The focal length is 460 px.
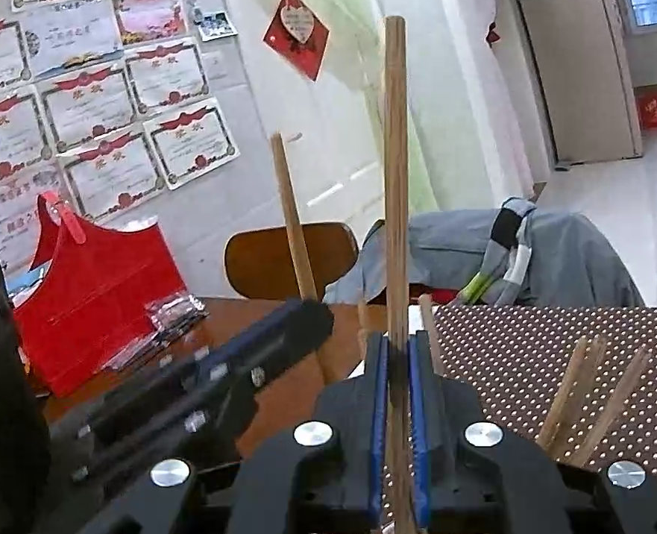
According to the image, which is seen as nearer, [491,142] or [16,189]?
[16,189]

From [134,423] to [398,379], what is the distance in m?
0.114

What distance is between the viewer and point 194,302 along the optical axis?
3.203ft

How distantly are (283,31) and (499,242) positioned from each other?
56.24 inches

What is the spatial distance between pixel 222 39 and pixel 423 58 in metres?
1.077

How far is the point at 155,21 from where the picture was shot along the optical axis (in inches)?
44.65

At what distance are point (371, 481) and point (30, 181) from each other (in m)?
1.117

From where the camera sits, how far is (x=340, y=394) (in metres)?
0.098

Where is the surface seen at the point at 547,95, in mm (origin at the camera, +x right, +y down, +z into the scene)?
(1602, -1271, 2989)

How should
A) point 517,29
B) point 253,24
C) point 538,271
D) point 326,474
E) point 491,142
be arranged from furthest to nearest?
point 517,29 > point 491,142 > point 253,24 > point 538,271 > point 326,474

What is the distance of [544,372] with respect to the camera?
450 millimetres

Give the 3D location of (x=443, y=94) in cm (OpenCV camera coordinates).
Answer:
(53.1, -81.8, 203.4)

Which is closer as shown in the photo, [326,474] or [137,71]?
[326,474]

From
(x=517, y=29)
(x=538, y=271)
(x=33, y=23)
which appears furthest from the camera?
(x=517, y=29)

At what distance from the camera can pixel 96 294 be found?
33.56 inches

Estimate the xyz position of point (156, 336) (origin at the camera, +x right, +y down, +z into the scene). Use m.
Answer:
(-0.353, 0.145, 0.894)

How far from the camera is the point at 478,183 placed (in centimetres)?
215.8

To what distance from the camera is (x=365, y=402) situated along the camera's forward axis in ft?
0.312

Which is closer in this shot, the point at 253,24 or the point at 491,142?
the point at 253,24

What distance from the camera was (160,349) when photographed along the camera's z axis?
2.843 ft

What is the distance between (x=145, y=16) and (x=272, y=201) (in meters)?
0.727

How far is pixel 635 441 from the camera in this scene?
31.5 cm

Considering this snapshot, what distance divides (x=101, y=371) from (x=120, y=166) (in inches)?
20.74
